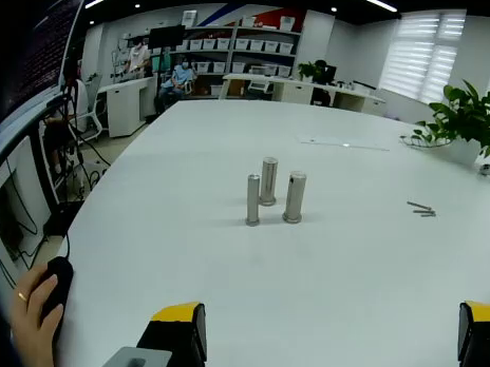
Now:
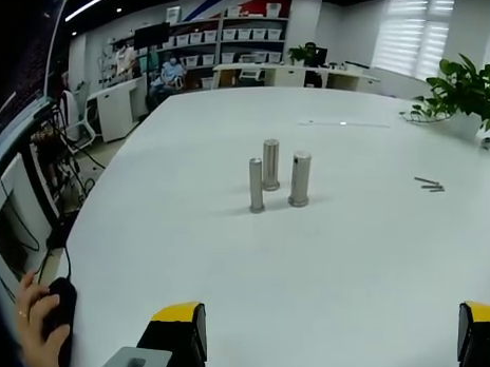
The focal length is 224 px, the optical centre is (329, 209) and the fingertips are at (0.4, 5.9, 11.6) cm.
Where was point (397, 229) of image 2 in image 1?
[388, 251]
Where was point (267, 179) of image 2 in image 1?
[264, 195]
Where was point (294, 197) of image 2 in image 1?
[288, 214]
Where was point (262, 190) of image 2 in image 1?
[258, 205]
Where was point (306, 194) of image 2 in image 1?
[300, 212]
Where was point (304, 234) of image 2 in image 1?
[297, 250]
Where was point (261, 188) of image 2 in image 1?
[257, 202]
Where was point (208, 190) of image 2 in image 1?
[208, 200]
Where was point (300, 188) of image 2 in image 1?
[294, 206]
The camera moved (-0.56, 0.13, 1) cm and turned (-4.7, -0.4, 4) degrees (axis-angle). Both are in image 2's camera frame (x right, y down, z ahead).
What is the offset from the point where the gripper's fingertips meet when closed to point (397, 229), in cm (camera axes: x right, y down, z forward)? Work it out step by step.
In image 1: (388, 251)
Lens distortion: small
With the camera's turn undone = (388, 251) rotated by (4.7, 0.4, -4) degrees = (391, 228)
Shift in x = 391 − 397 = -6 px, too small to triangulate
Depth ≈ 26.5 cm
Right of the camera ≈ 8.4 cm
Down from the camera ≈ 2.5 cm
Offset = (right, down, depth) − fingertips = (8.4, 2.5, 26.5) − (0.4, 5.9, 11.6) = (8.0, -3.4, 14.9) cm
Between the fingers? no
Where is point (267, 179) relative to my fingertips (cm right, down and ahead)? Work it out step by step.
In image 1: (264, 195)
Lens distortion: small
With the camera's turn undone = (264, 195) rotated by (4.7, 0.4, -4) degrees = (264, 181)
Shift in x = 264 − 267 = -3 px, too small to triangulate
Depth ≈ 28.0 cm
Right of the camera ≈ -7.9 cm
Down from the camera ≈ -3.8 cm
Offset = (right, down, depth) − fingertips = (-7.9, -3.8, 28.0) − (0.4, 5.9, 11.6) = (-8.3, -9.7, 16.4) cm
Between the fingers? no
